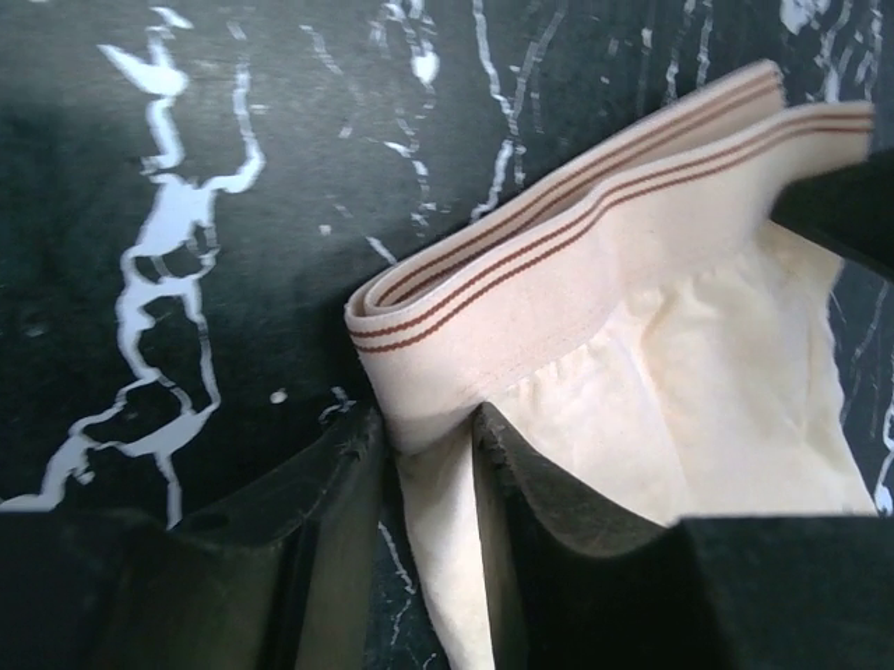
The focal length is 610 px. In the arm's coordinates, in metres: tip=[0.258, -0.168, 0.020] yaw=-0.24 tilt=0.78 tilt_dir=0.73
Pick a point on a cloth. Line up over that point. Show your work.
Cloth: at (636, 351)
Where the gripper would land: (424, 412)
Error right in the picture ≈ 0.074 m
Error up in the picture ≈ 0.006 m
Picture right, in the arm's axes = (cos(yaw), sin(yaw)) = (cos(-0.24), sin(-0.24)) = (0.971, -0.238)
Picture up, in the arm's axes = (-sin(yaw), cos(yaw)) = (0.238, 0.971)
Move = error right × picture right + error up × picture up = 0.074 × (0.971, -0.238) + 0.006 × (0.238, 0.971) = (0.073, -0.012) m
Target = tip + move = (0.258, -0.168) + (0.073, -0.012) = (0.331, -0.180) m
Length of the move = √(0.073² + (-0.012)²) = 0.074 m
Lined up already (within 0.02 m)? 0.074 ≥ 0.02, so no
